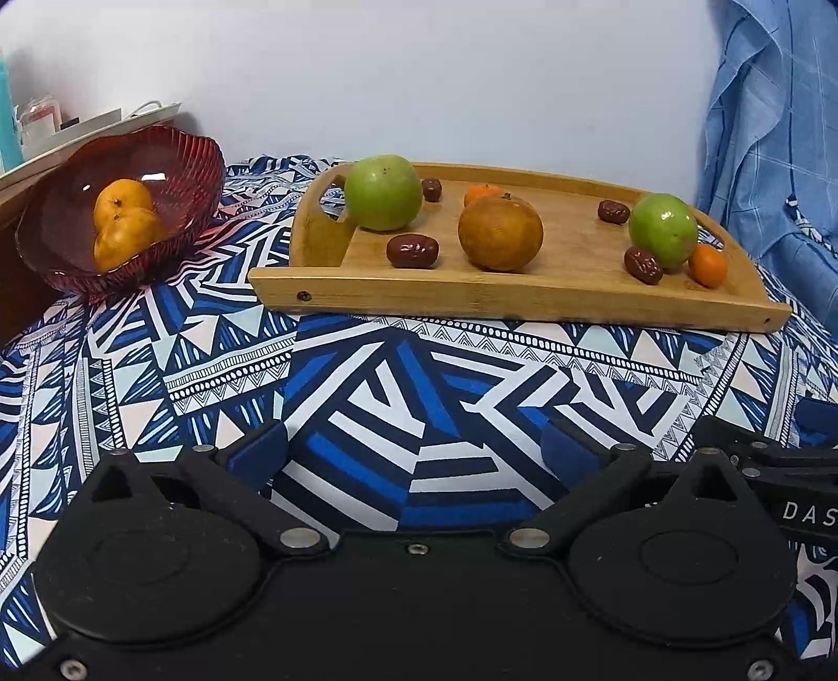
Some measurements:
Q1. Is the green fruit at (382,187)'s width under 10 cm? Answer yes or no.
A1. Yes

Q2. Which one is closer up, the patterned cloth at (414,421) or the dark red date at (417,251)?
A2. patterned cloth

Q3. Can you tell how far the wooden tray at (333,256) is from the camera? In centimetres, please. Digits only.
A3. 24.1

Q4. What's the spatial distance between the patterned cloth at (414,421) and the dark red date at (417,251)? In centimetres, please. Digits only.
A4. 10.7

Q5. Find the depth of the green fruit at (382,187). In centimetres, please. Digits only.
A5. 25.3

